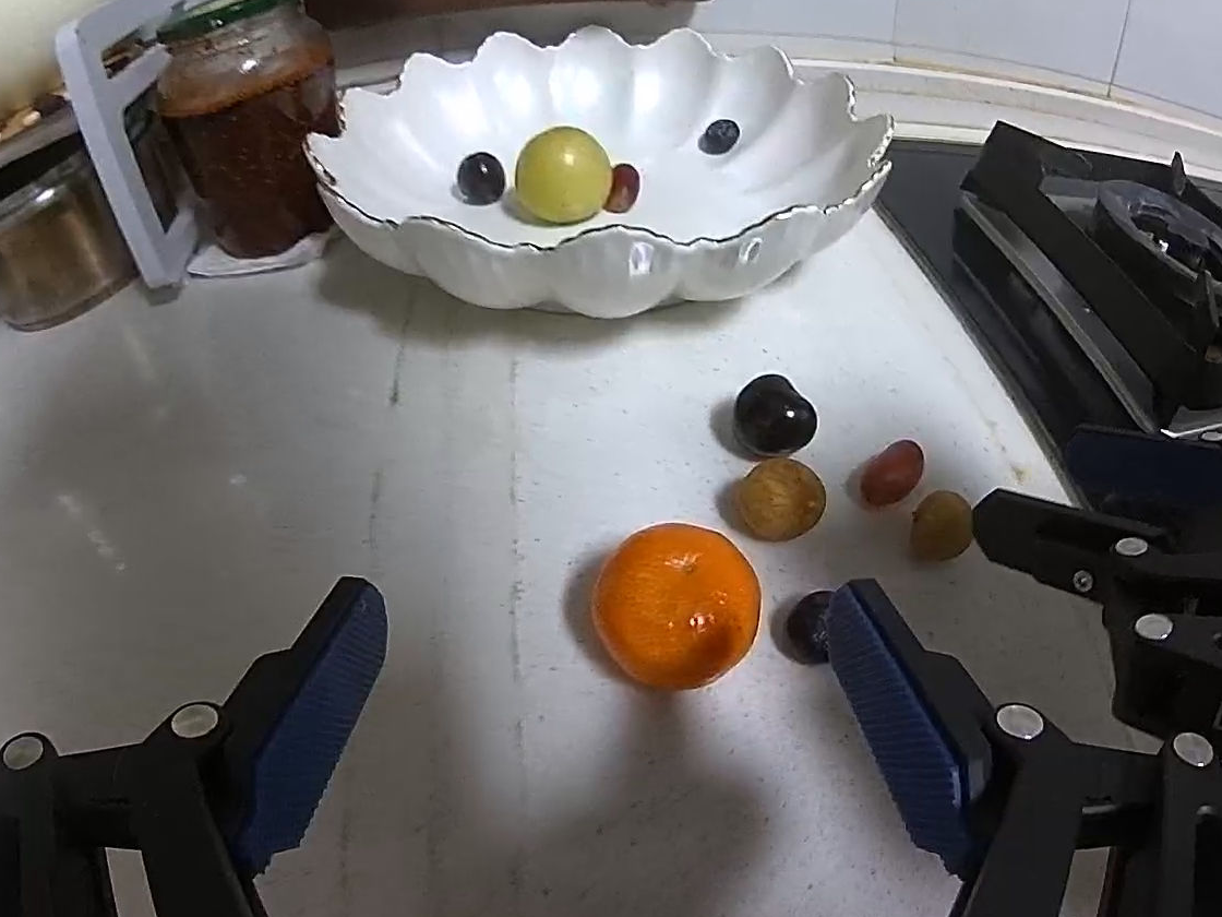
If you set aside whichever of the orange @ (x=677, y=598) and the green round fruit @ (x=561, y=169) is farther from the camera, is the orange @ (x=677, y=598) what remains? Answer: yes
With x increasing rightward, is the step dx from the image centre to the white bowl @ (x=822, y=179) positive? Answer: yes
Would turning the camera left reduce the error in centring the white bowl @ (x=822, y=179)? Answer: no
